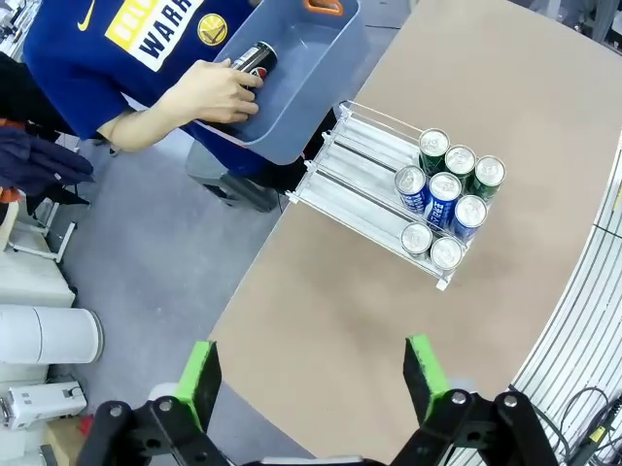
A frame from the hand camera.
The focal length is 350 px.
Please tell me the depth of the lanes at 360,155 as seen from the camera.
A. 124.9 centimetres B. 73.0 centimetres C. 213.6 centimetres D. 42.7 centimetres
B
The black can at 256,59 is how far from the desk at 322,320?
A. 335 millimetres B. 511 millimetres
B
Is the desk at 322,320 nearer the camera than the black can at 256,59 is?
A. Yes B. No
B
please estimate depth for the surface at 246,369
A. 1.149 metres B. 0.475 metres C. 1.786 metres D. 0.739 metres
D
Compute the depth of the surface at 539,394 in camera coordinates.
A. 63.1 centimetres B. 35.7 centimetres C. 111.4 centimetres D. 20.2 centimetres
A
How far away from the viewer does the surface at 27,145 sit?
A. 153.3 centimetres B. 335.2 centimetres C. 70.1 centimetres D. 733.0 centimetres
A
